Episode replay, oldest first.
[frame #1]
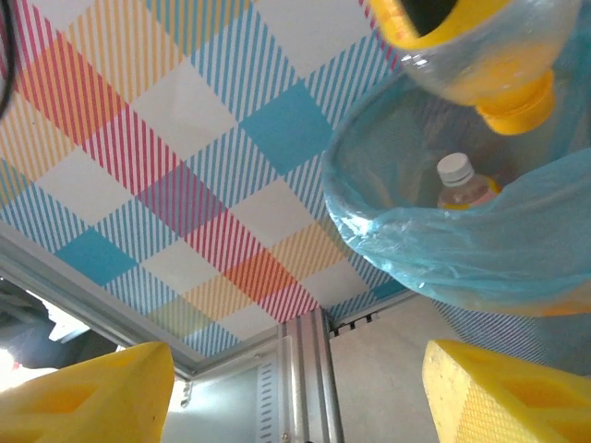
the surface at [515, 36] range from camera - 0.12 metres.
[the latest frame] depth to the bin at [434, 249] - 0.23 metres.
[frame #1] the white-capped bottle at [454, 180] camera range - 0.36 metres.
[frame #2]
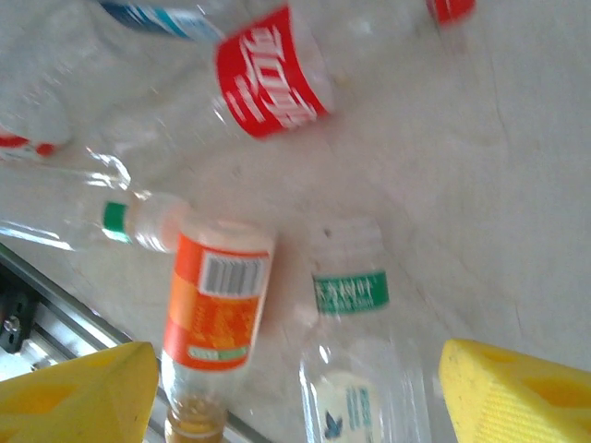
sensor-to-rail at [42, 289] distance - 0.35 metres.
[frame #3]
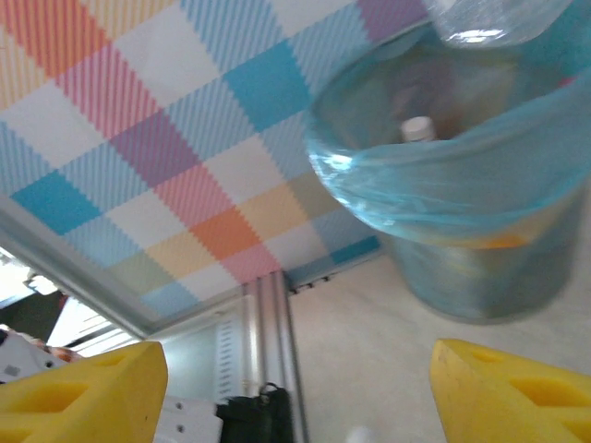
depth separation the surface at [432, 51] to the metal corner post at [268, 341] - 0.13 metres.
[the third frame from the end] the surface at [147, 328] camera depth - 0.63 metres.
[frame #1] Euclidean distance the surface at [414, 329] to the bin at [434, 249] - 0.30 metres.
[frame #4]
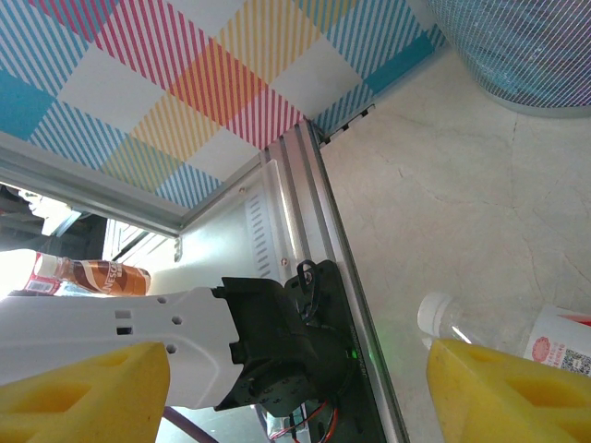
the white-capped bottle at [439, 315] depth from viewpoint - 0.25 metres.
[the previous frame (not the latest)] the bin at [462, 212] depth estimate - 0.28 metres.
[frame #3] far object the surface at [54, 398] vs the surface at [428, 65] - The surface at [428, 65].
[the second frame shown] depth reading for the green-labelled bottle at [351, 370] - 0.17 metres.
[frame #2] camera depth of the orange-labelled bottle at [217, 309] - 0.20 metres.
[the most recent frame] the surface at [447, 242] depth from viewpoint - 0.31 metres.
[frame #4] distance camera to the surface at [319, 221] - 0.42 metres.
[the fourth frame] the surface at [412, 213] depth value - 0.34 metres.
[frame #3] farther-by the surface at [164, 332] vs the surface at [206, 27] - 0.27 metres.
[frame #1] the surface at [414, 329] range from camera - 0.50 metres.
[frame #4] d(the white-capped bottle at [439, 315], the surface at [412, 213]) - 0.12 metres.
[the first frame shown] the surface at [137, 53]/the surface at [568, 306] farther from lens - The surface at [137, 53].
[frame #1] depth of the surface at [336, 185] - 0.31 metres.
